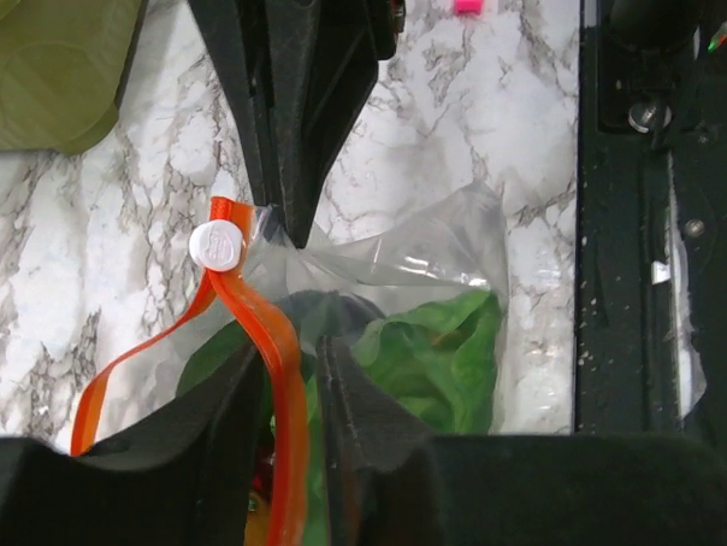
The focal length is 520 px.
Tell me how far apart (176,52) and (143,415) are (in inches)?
14.37

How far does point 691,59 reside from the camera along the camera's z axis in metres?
0.446

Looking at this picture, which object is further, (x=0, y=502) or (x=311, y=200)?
(x=311, y=200)

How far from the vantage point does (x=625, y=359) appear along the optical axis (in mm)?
373

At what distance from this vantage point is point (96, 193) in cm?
47.1

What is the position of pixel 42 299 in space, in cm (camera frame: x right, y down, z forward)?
(-28.4, 2.3, 43.6)

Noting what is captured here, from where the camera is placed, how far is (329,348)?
131mm

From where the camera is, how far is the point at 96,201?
468 millimetres

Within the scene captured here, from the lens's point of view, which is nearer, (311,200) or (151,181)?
(311,200)

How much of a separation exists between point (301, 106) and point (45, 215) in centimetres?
41.9

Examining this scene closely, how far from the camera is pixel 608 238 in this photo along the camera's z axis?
1.333 ft

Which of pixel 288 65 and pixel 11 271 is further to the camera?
pixel 11 271

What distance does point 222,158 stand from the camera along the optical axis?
0.470 meters

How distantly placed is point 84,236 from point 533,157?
0.397 m

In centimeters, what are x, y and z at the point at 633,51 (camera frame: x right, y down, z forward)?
(22.1, -18.3, 45.3)

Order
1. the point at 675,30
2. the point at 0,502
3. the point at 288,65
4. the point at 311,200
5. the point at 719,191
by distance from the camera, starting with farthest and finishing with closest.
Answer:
the point at 675,30, the point at 719,191, the point at 311,200, the point at 288,65, the point at 0,502

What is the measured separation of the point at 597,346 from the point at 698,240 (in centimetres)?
10.8

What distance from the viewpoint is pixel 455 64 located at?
48.0 centimetres

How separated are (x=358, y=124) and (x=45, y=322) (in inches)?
12.80

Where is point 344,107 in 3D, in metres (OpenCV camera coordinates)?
(-0.007, -0.061, 0.196)

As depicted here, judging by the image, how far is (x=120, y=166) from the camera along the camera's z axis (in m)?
0.479

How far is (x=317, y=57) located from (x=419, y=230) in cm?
25.8

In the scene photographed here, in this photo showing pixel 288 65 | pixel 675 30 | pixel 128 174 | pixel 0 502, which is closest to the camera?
pixel 0 502
